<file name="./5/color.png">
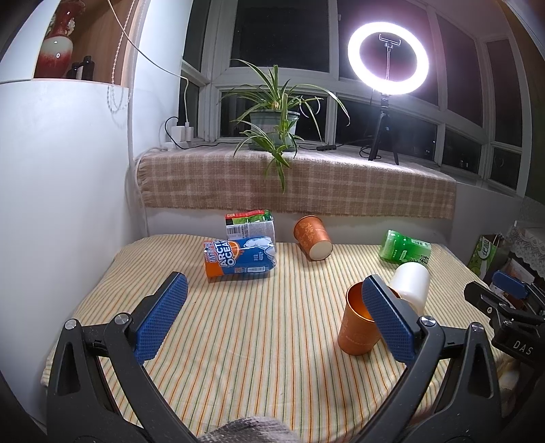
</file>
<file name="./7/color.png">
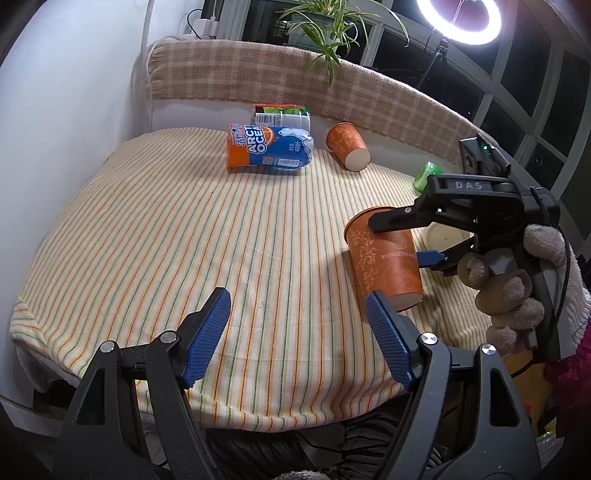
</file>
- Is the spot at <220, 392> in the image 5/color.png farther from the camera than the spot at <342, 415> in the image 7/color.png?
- yes
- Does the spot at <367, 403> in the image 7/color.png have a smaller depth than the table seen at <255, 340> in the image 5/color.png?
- yes
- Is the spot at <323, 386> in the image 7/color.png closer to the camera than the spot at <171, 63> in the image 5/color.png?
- yes
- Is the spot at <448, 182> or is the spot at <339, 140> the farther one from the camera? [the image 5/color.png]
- the spot at <339, 140>
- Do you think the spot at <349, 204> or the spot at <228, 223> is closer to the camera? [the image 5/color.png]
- the spot at <228, 223>
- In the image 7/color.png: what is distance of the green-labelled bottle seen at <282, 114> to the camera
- 33.8 cm
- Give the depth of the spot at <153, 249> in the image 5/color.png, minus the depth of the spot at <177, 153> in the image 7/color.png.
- 9.9 cm
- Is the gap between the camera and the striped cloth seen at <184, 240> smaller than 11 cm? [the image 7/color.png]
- no
